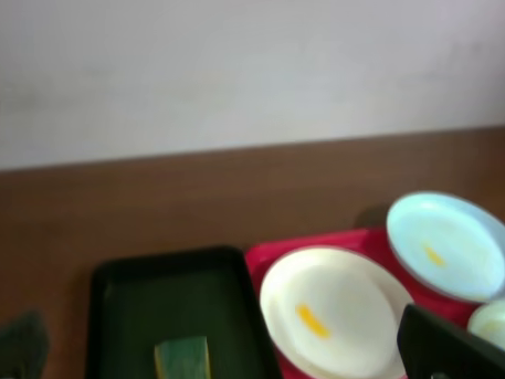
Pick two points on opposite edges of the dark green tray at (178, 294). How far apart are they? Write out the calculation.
Actual size ≈ 19.3 cm
Edge pixels: (90, 322), (263, 322)
Apparent size = 263 - 90 = 173 px
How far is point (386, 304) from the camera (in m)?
0.452
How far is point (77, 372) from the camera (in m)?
0.380
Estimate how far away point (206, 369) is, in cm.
36.0
